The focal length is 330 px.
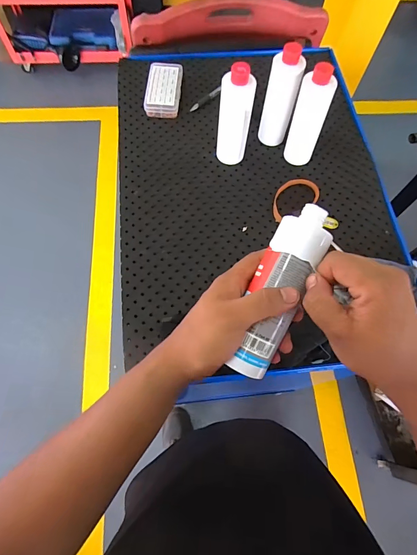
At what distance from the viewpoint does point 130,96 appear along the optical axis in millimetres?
671

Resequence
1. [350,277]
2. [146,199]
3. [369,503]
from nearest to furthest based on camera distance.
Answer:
[350,277]
[146,199]
[369,503]

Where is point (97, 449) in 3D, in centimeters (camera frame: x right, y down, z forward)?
(-9.3, 14.3, 27.8)

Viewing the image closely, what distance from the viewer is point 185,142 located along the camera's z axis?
63.6cm

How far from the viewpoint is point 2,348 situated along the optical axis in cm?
191.7

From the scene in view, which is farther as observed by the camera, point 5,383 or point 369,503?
point 5,383

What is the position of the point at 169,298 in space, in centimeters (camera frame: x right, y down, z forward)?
(-6.1, 3.3, 51.5)

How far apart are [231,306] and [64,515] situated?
8.62 inches

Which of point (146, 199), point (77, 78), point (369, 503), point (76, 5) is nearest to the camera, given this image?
point (146, 199)

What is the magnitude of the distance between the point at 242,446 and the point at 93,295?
1253mm

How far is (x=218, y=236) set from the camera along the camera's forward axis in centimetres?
55.6

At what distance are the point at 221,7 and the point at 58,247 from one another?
1552 millimetres

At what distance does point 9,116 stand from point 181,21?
1645mm

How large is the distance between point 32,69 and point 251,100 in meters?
2.147

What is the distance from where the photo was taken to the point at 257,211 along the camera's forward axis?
0.578 meters

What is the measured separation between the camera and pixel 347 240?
56.5 cm

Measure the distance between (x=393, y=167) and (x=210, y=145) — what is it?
0.950 meters

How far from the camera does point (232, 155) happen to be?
59.6 cm

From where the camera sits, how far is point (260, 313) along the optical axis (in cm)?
27.1

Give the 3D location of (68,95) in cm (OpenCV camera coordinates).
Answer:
(-91.6, -118.9, 218.0)

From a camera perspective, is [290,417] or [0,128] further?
[0,128]

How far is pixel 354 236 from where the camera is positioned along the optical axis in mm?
567
